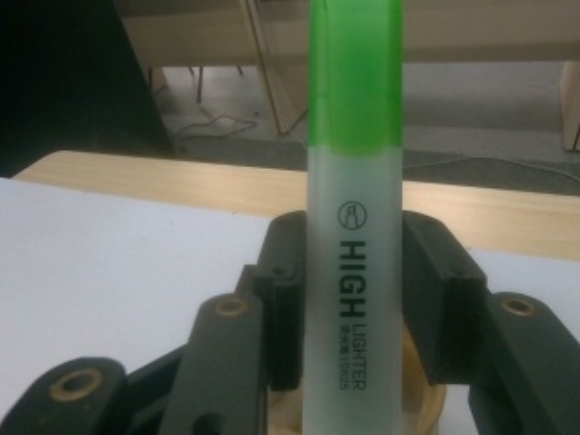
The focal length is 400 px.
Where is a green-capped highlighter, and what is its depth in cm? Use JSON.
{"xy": [352, 370], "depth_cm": 8.2}
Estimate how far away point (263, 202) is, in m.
0.399
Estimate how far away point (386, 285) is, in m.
0.083
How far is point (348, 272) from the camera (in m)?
0.083
